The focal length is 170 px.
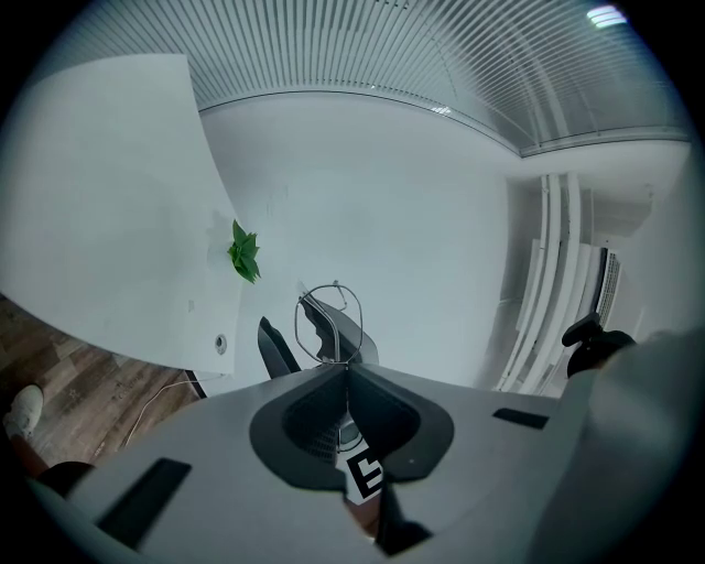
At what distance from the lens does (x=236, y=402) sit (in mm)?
54

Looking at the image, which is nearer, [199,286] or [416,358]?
[199,286]

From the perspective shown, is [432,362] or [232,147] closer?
[232,147]

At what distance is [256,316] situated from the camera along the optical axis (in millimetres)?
502

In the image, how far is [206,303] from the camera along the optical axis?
1.108ft

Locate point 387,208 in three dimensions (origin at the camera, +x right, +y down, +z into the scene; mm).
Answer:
(116, -250, 548)

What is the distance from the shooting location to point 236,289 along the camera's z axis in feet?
1.56

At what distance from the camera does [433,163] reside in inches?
21.20

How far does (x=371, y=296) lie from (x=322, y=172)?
1.513 feet

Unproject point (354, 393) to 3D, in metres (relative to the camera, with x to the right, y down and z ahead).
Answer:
(0.000, 0.070, 0.090)

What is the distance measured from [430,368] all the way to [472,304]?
0.33 m

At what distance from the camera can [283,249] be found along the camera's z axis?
518 millimetres

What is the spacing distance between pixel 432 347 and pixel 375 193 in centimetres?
63.7

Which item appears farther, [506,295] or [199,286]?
[506,295]

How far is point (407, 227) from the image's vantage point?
22.21 inches

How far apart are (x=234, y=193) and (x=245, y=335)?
0.49 m

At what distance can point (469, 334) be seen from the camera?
654 mm

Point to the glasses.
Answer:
(327, 323)
